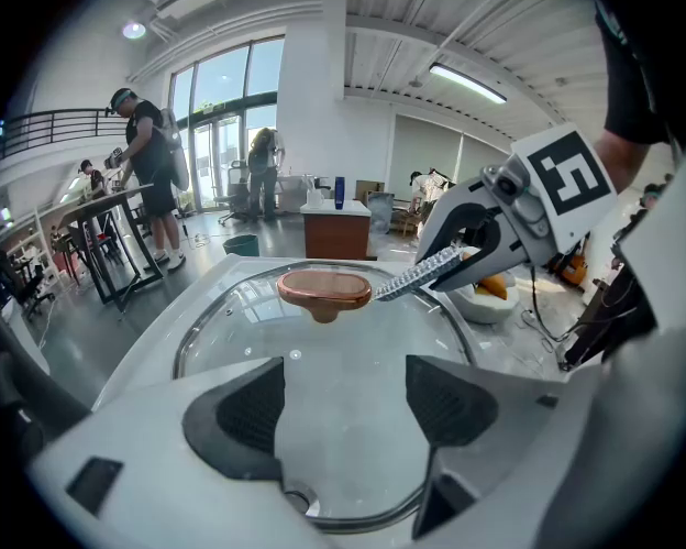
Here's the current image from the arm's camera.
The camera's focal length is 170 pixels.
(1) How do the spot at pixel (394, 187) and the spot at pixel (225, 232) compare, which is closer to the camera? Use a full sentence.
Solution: Of the spot at pixel (394, 187) and the spot at pixel (225, 232), the lower depth value goes to the spot at pixel (225, 232).
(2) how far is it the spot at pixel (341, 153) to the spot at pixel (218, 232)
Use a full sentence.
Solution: From the spot at pixel (341, 153) to the spot at pixel (218, 232) it is 2.65 m.
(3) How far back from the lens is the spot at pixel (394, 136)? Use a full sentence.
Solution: The spot at pixel (394, 136) has a depth from the camera of 2.71 m.
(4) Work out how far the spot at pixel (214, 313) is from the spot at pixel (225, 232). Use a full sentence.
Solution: Taking depth into account, the spot at pixel (214, 313) and the spot at pixel (225, 232) are 2.61 m apart.
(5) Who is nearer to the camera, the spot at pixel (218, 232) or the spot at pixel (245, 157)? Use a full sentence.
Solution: Between the spot at pixel (218, 232) and the spot at pixel (245, 157), the one closer to the camera is the spot at pixel (218, 232).
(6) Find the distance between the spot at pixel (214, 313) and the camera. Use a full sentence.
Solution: From the lens, the spot at pixel (214, 313) is about 0.18 m away.
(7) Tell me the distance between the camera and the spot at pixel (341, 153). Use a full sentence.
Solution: The camera sees the spot at pixel (341, 153) at a depth of 2.83 m.
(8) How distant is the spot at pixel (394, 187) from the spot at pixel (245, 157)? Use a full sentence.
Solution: In the real scene, the spot at pixel (245, 157) and the spot at pixel (394, 187) are separated by 3.43 m, point to point.
